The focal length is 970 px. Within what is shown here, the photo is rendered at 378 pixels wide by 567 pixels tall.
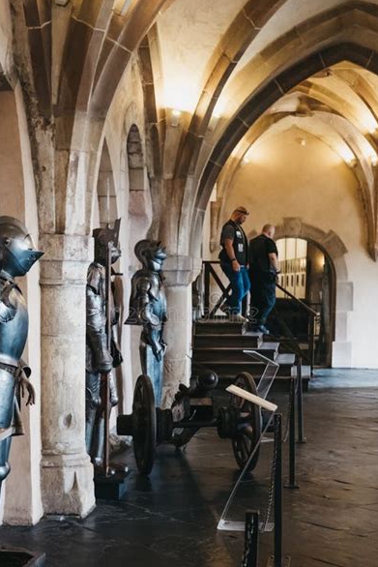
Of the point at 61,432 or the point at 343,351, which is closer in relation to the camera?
the point at 61,432

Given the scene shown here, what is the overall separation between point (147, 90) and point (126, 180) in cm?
90

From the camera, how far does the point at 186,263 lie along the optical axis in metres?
10.6

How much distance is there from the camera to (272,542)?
5428 mm

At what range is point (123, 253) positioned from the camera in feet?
31.3

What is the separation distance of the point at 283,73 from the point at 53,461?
290 inches

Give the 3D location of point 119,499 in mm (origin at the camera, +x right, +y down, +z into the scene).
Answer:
(-466, 1446, 6455)

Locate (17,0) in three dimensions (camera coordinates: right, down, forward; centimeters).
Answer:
(-99, -163, 563)

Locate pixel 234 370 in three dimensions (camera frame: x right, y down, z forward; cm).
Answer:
(61, 115, 1290)

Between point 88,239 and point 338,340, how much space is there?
13.1 m

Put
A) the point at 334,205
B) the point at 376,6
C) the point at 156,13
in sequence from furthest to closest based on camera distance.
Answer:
the point at 334,205 → the point at 376,6 → the point at 156,13

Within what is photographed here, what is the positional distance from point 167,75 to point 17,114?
14.0 ft

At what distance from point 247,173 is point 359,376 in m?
4.71

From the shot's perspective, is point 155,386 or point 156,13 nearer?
point 156,13

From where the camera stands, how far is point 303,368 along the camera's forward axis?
1495cm

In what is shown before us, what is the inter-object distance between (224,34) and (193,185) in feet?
5.57

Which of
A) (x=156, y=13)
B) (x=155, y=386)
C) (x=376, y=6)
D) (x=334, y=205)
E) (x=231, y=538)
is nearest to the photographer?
(x=231, y=538)

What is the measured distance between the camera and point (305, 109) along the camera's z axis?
17099 mm

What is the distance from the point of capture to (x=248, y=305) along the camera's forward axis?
15107mm

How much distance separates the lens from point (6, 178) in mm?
5683

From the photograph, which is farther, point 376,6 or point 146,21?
point 376,6

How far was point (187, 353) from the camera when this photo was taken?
10867mm

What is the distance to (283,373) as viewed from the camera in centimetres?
1315
